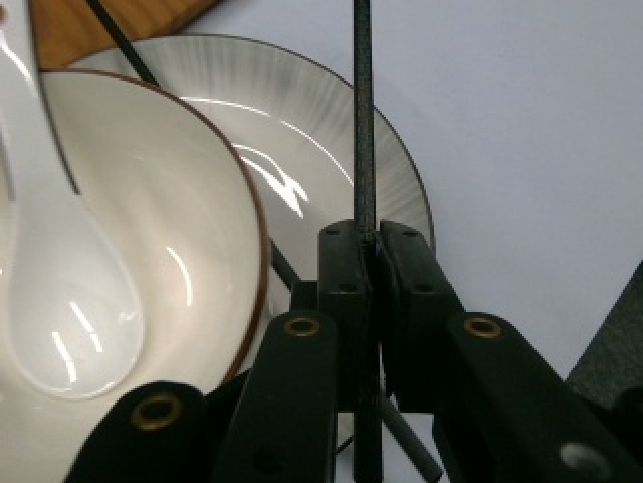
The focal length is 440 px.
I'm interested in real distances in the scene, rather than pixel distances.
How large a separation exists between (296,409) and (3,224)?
0.452 ft

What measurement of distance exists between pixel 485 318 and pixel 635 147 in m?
0.204

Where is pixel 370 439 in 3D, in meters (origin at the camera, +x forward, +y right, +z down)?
(0.085, 0.010, 0.039)

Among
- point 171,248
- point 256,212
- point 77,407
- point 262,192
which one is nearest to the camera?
point 256,212

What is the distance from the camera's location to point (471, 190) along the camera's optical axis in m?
0.203

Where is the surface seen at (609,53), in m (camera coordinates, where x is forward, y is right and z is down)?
(0.234, 0.158, -0.103)

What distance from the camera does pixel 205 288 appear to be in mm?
159

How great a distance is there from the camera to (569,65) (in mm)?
230

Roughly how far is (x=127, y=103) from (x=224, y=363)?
85mm

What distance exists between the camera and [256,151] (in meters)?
0.191

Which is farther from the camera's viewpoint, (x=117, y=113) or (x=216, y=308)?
(x=216, y=308)

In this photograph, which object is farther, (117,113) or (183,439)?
(117,113)

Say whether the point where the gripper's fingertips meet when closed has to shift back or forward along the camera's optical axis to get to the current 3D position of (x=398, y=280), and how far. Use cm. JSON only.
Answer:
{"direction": "back", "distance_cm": 3.0}

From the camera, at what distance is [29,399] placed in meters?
0.140

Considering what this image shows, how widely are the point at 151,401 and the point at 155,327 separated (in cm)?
10.1

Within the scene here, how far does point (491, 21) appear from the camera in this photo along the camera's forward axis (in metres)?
0.235

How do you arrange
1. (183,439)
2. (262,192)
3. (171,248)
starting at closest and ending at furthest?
(183,439) → (171,248) → (262,192)

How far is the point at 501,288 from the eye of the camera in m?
0.190

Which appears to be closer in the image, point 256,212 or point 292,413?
point 292,413

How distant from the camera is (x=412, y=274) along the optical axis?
0.083 meters

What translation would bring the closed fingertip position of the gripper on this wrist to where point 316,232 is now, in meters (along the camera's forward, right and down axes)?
(0.069, -0.013, -0.010)

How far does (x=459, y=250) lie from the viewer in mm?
194

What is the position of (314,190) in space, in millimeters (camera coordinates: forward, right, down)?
(186, -3, -22)

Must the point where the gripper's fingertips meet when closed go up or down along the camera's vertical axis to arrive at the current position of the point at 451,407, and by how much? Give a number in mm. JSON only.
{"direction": "down", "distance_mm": 21}

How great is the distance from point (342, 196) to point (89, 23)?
0.505 feet

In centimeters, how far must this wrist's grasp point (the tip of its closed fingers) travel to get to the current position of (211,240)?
6.6

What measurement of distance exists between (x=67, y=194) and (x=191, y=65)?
3.37 inches
